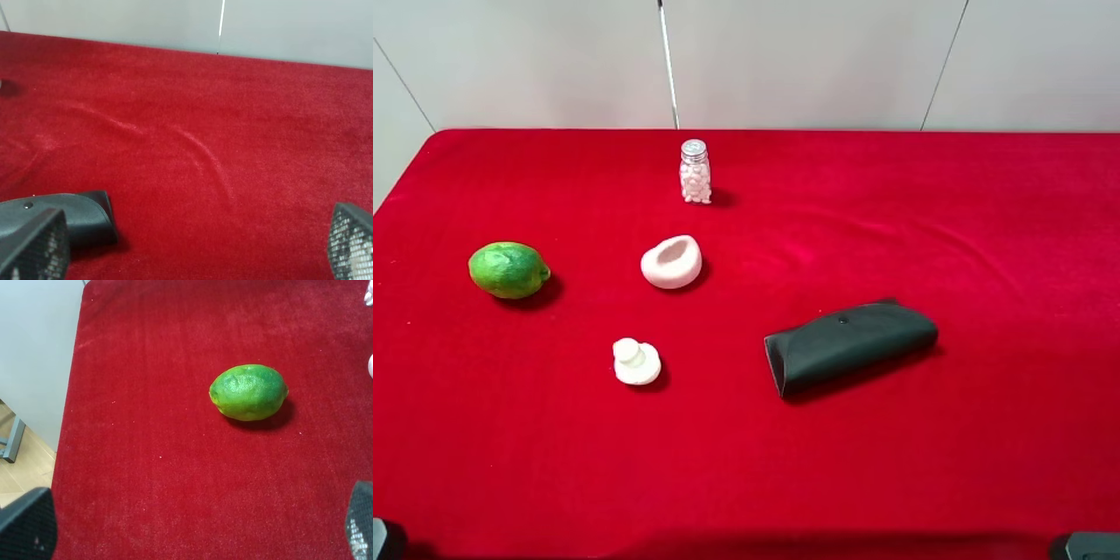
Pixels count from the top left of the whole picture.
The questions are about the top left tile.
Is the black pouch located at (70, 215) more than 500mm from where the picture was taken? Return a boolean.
False
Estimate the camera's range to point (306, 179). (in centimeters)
45.2cm.
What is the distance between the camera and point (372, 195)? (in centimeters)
43.7cm.
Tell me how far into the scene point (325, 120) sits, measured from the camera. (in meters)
0.527m.
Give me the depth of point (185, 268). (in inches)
14.6in.
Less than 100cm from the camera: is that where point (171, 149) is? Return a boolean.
True
